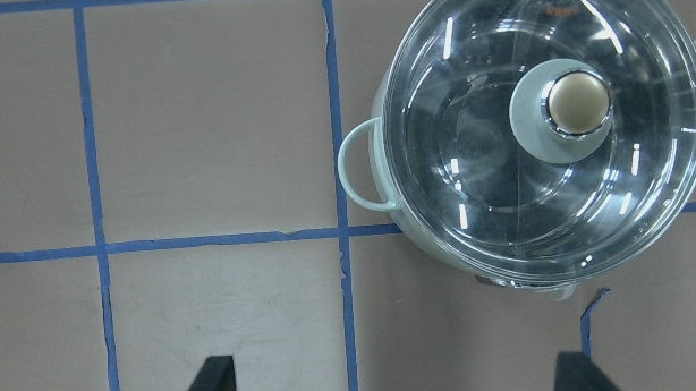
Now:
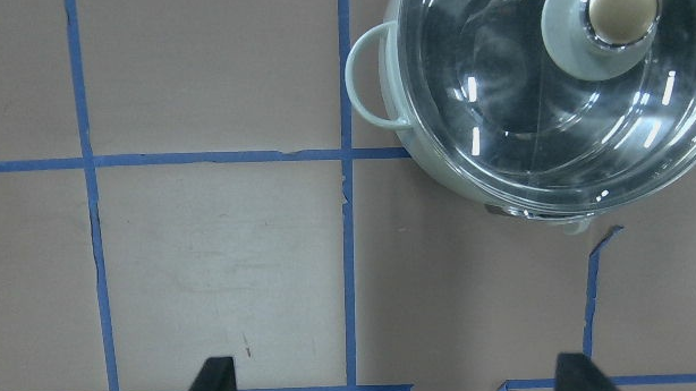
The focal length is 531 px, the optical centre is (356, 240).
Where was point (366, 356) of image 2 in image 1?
out of view
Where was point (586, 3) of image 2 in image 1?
[546, 100]
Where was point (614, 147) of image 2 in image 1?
[589, 220]
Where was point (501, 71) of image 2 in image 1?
[482, 152]
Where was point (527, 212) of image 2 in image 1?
[514, 282]
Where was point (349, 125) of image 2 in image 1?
[345, 205]
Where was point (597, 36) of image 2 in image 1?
[559, 127]
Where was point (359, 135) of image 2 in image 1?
[354, 214]
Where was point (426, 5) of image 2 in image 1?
[408, 101]
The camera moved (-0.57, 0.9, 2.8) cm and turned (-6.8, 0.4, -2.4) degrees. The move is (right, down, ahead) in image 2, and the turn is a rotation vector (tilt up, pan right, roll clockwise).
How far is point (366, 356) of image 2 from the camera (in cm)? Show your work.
Same point in image 1: out of view, so can't triangulate
Depth by eye ≈ 53.4 cm
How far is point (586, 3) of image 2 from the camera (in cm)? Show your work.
Same point in image 1: (546, 100)
Lens distortion: small
Without the rotation = (546, 100) rotated by (6.8, -0.4, 2.4) degrees = (556, 39)
Parallax in y = 39 − 3 = 36 px
Pixels from centre = 39 − 240 = -201 px
Depth = (focal length × move down − pixels from centre × move ahead) / parallax = (531 × 0.9 − (-201) × 2.8) / 36 = (477.9 − (-562.8)) / 36 = 1040.7 / 36 = 28.9 cm
